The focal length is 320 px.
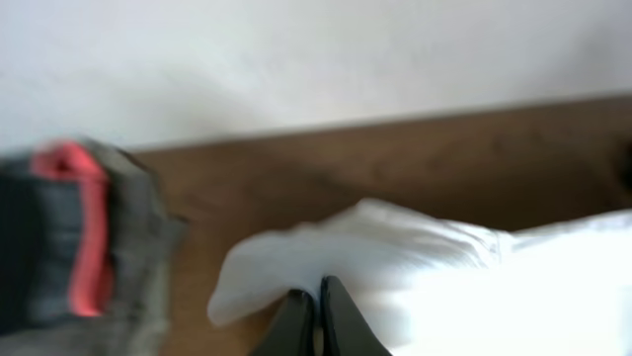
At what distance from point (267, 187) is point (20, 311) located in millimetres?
299

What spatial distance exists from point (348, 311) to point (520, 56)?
0.612 metres

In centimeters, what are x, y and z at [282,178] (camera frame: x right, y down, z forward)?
(-5.6, -0.1, 50.1)

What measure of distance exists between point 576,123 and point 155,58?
75.2cm

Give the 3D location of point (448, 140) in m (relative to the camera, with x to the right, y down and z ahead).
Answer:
(0.234, -0.068, 0.575)

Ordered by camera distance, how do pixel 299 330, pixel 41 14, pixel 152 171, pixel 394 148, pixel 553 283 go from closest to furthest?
pixel 299 330
pixel 41 14
pixel 553 283
pixel 152 171
pixel 394 148

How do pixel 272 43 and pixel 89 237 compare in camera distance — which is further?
pixel 272 43

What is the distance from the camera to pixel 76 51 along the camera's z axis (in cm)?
35.3

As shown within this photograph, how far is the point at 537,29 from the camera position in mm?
484

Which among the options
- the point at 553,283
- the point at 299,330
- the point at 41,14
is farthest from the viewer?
the point at 553,283

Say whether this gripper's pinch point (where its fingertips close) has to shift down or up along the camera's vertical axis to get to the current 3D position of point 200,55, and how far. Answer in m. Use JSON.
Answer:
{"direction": "up", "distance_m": 0.185}

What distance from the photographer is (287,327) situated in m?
0.063

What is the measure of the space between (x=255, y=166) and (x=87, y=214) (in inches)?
9.05

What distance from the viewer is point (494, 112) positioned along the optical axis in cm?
62.5

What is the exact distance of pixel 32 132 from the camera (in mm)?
428

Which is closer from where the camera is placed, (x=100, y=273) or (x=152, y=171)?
(x=100, y=273)

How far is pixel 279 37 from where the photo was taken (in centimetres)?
39.5

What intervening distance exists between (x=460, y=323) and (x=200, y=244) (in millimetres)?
341

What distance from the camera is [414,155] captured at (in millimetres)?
550

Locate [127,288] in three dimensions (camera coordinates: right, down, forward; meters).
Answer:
(-0.217, 0.124, 0.361)

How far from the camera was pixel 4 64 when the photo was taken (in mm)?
348

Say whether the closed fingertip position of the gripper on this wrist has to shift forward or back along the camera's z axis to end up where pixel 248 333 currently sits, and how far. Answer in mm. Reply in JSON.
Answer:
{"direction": "forward", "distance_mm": 287}

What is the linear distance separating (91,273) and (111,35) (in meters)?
0.253

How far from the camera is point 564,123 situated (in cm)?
62.8

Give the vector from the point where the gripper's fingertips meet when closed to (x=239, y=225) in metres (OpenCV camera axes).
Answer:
(-0.111, 0.033, 0.357)

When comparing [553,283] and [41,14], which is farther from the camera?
[553,283]

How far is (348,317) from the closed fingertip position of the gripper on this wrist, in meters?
0.030
